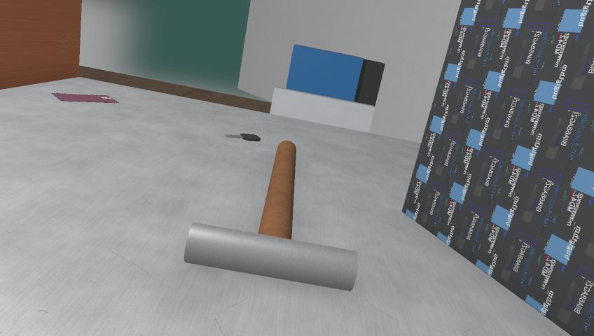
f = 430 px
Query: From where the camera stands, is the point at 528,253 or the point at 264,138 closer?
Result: The point at 528,253 is in front.
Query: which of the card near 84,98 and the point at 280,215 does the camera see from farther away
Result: The card near 84,98 is further.
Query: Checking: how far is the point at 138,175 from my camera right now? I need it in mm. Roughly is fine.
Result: About 412 millimetres.
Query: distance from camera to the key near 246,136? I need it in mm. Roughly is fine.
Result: It's roughly 624 millimetres from the lens.
